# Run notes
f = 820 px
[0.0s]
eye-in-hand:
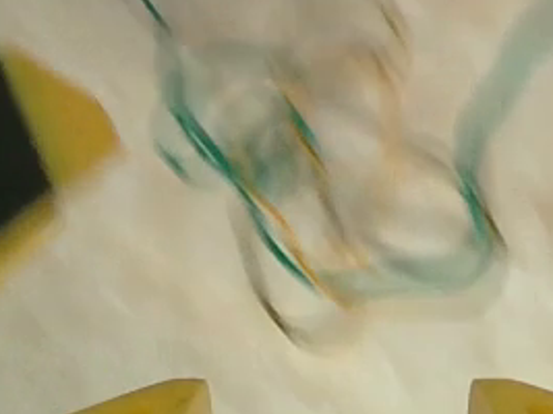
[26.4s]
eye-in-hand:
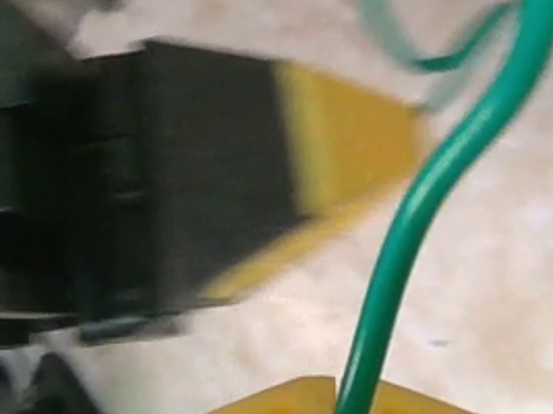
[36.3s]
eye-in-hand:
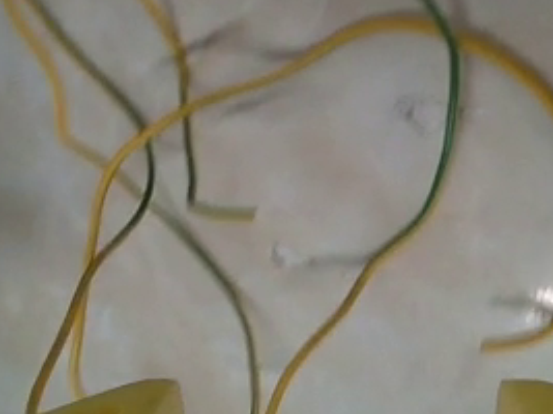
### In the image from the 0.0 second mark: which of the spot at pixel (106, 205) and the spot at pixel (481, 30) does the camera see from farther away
The spot at pixel (106, 205).

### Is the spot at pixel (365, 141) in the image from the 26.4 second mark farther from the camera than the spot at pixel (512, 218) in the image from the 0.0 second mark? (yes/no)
No.

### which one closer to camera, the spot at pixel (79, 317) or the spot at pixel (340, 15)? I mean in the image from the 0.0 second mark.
The spot at pixel (340, 15).

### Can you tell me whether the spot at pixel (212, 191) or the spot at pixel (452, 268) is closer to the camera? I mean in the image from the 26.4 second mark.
The spot at pixel (212, 191).

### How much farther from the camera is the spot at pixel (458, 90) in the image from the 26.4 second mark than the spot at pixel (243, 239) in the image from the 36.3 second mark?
20.9 centimetres.

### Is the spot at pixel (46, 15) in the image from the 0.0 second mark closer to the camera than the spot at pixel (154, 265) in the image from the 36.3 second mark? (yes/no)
No.

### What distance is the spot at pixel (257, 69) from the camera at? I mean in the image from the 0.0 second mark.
32.3 centimetres.

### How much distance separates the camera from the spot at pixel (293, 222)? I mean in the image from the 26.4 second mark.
17.2 centimetres.

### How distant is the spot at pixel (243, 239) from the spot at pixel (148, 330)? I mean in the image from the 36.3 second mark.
5.5 centimetres.

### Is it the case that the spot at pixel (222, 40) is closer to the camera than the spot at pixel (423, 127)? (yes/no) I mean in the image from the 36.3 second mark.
No.

